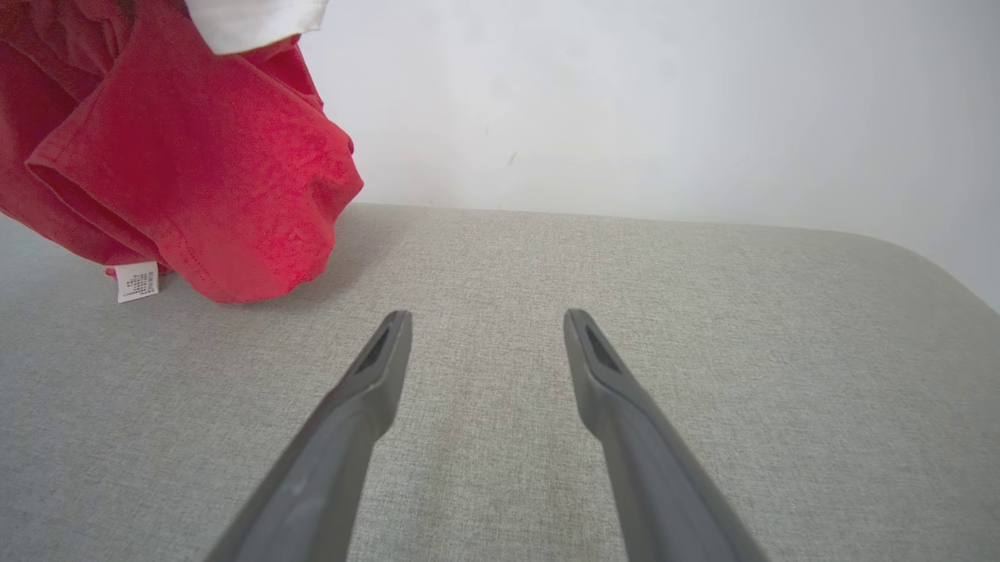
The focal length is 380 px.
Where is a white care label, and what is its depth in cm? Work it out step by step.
Location: (137, 282)
Opposite edges: (118, 284), (158, 279)
Apparent span = sqrt((158 - 118)^2 + (284 - 279)^2) = 40 px
True span ≈ 3.0 cm
Depth = focal length * true span / apparent span = 380 * 3.0 / 40 = 28.5 cm
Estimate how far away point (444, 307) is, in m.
0.249
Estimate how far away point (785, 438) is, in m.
0.182
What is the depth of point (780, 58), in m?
0.390
